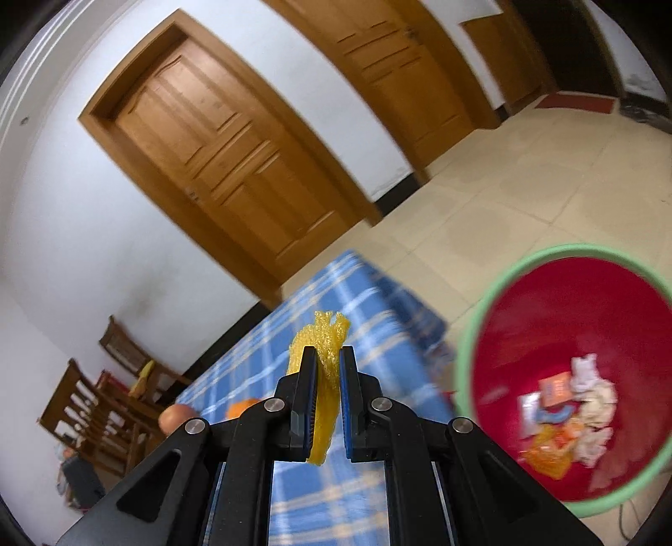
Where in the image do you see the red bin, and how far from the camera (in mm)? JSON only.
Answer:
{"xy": [474, 332], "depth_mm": 204}

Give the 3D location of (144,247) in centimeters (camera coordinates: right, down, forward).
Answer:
(-119.0, -25.4, 134.2)

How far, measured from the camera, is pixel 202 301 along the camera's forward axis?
5.335 ft

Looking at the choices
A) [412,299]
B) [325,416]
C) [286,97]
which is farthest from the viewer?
[286,97]

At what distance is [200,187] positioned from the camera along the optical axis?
1487 millimetres

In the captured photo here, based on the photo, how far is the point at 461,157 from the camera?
1476mm

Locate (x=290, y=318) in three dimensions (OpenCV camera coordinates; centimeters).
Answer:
(-6.3, 4.9, 40.3)

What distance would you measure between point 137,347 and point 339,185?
1891mm

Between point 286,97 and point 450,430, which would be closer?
point 450,430

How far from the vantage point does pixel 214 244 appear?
1548 mm

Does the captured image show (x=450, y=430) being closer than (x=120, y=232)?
Yes

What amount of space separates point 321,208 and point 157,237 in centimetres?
111.1

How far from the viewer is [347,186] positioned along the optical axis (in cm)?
148.6

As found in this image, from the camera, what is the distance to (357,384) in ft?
0.280

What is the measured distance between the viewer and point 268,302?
174.3 cm

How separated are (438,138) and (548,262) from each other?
75.00 inches

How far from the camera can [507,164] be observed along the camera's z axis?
1.122 m

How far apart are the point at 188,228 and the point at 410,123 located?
1.664 m

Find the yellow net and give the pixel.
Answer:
(321, 369)
